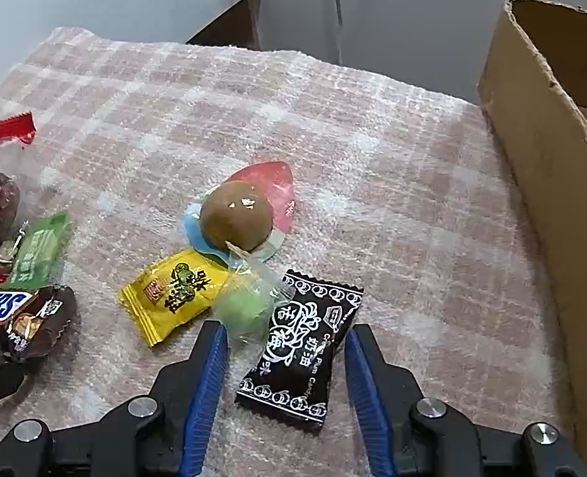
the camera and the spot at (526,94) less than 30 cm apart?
yes
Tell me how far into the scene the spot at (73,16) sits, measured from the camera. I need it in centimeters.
29.4 cm
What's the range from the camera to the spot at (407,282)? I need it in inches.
5.3 in
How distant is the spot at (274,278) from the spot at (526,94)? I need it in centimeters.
12.1 cm
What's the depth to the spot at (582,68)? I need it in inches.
6.4 in
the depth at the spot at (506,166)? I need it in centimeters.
16.2 cm
